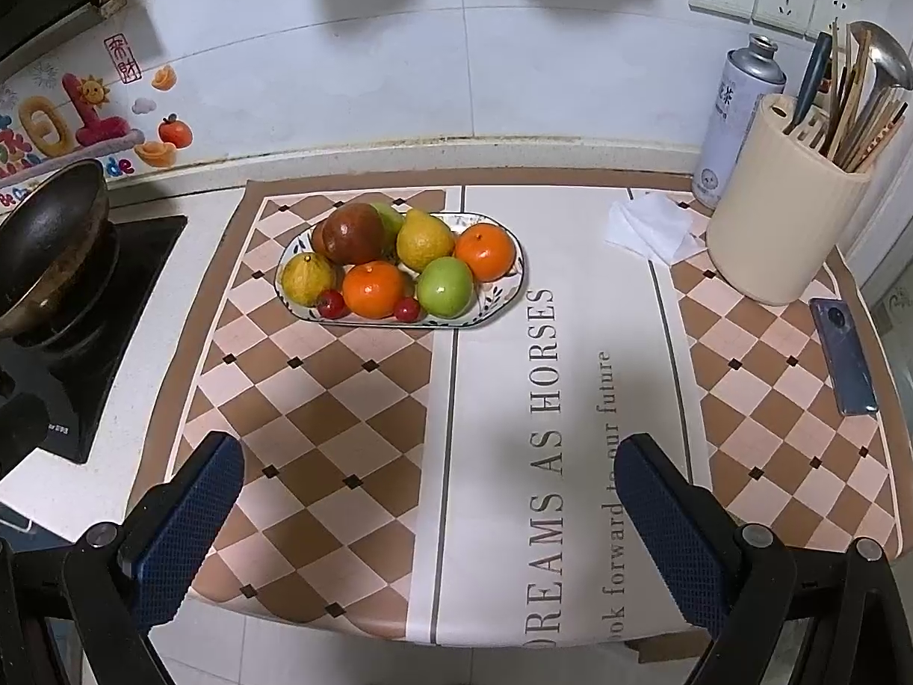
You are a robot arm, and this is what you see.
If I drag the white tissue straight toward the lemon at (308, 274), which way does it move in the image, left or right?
left
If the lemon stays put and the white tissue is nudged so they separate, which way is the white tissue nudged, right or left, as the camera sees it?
right
